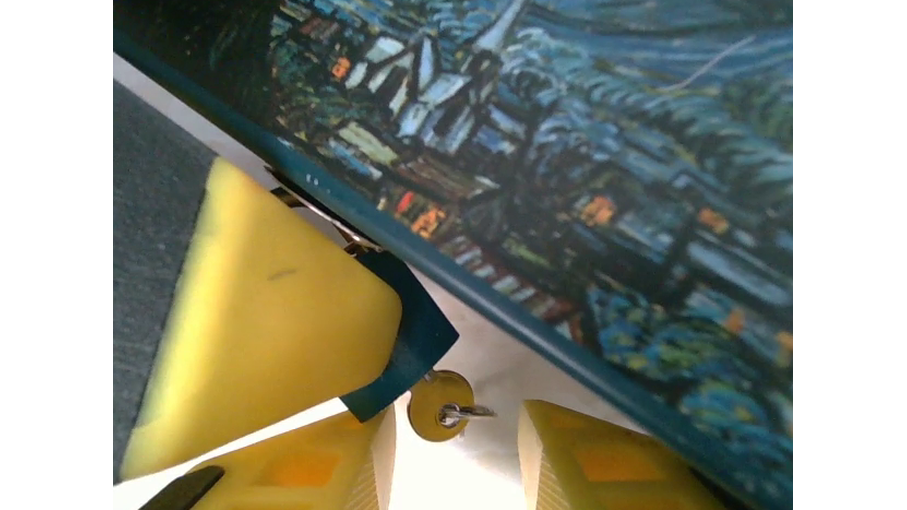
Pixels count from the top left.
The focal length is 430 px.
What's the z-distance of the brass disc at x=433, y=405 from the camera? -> 0.092 m
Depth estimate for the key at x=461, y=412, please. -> 0.097 m
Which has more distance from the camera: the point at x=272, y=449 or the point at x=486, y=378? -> the point at x=486, y=378
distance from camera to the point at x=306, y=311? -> 0.058 m
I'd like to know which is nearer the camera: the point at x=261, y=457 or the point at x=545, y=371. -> the point at x=261, y=457
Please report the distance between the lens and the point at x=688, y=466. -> 0.063 m
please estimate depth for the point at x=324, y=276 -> 0.060 m
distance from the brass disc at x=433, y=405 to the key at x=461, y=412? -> 0.008 m
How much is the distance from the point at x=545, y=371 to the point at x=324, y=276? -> 0.091 m
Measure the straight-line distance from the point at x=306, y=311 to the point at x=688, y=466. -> 0.060 m
